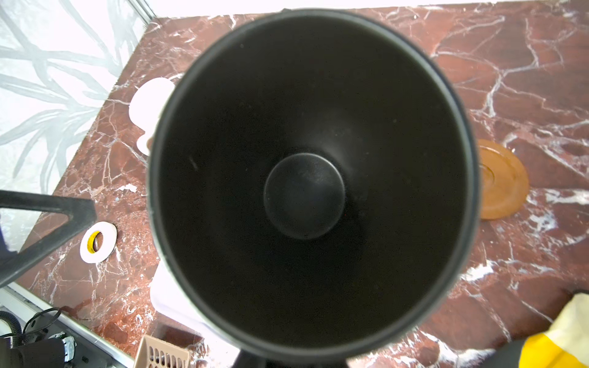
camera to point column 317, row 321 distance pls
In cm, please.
The depth is 6.2cm.

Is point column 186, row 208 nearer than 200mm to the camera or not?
yep

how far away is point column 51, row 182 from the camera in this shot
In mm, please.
527mm or so.

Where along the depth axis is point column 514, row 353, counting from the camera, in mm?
Around 219mm.

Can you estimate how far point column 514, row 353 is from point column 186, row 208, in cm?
The distance is about 35.1cm.

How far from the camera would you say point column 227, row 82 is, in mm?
Approximately 70mm.

